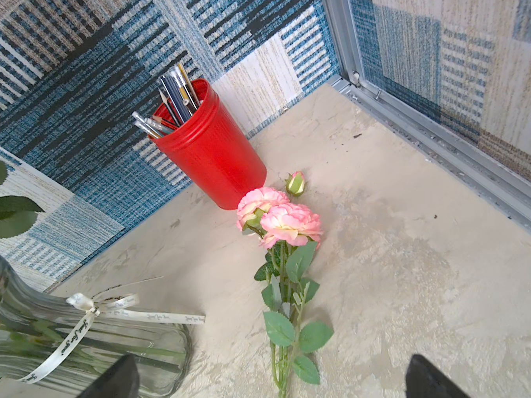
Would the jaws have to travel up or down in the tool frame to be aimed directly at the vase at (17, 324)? Shift down.
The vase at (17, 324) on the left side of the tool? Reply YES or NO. YES.
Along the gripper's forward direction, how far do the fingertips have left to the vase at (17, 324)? About 8 centimetres, forward only.
